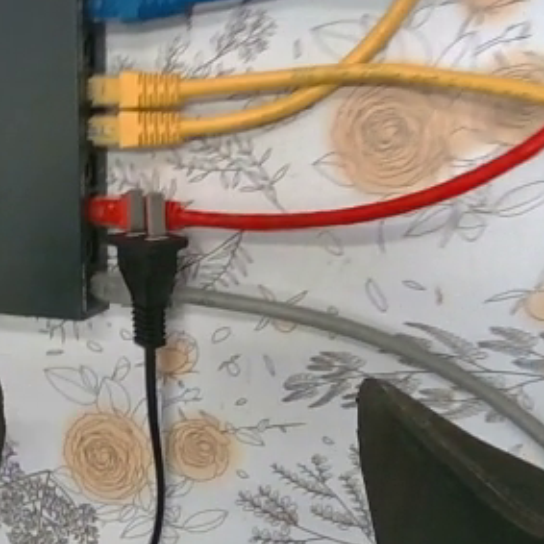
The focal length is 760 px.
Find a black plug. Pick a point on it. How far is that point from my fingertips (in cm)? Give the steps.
Where the fingertips would meet: pixel (178, 400), depth ≈ 14.9 cm
Black plug: pixel (148, 250), depth ≈ 26.2 cm
Forward = object depth − fingertip depth = 26.2 − 14.9 = 11.3 cm
Right of the fingertips ≈ -1.1 cm
Down from the fingertips ≈ -3.7 cm
Distance = √(forward² + right² + down²) = √(11.3² + (-1.1)² + (-3.7)²) = 11.9 cm
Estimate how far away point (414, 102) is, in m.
0.255
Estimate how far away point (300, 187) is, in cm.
27.2
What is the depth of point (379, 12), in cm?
25.3
